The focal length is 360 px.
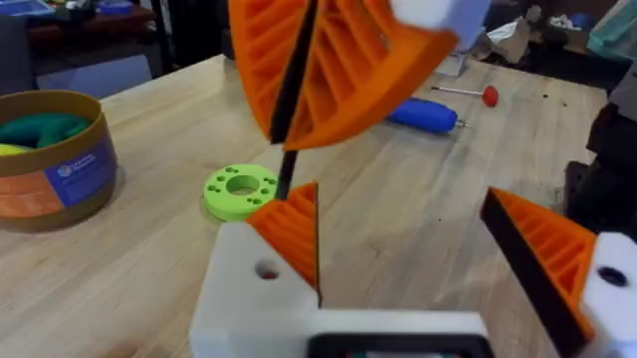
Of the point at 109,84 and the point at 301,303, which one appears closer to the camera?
the point at 301,303

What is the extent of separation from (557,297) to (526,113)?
0.62 metres

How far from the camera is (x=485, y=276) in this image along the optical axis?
36.0 cm

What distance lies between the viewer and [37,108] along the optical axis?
40.7cm

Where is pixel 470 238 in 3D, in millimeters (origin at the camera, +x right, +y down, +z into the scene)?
(171, 62, 402)

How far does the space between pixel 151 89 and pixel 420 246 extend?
0.54 metres

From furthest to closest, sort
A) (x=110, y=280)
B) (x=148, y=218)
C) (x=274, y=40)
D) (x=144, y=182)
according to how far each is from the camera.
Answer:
(x=144, y=182)
(x=148, y=218)
(x=110, y=280)
(x=274, y=40)

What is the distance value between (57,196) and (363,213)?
315mm

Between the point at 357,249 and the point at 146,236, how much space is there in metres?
0.22

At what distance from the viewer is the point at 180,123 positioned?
0.56m

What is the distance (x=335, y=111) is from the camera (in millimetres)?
136

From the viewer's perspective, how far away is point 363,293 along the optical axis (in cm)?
33.5

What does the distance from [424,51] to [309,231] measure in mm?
71

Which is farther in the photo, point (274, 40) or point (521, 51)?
point (521, 51)

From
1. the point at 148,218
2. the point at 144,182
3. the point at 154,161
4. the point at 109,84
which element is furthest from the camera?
the point at 109,84

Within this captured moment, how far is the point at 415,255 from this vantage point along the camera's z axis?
14.84 inches

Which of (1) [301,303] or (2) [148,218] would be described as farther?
(2) [148,218]

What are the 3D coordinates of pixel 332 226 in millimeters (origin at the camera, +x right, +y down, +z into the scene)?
(19, 49, 403)

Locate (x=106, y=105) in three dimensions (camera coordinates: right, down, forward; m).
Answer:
(-0.340, -0.125, 0.590)

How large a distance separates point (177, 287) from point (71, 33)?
4.273 ft

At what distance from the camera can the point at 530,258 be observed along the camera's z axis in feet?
0.43

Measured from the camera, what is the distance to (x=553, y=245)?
0.14 m

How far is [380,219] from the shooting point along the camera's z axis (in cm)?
41.6
